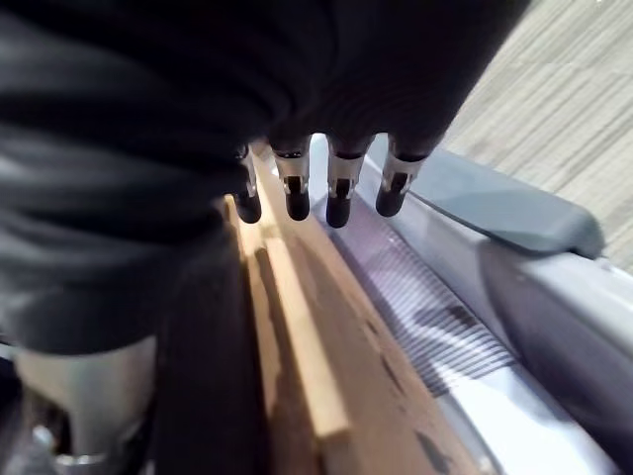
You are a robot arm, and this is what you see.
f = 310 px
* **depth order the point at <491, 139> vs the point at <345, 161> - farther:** the point at <491, 139>
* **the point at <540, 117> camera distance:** 61 cm
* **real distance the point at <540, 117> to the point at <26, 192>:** 80 cm
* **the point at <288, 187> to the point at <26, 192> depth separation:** 9 cm
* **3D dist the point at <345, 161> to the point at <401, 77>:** 6 cm
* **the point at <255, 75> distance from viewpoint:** 6 cm
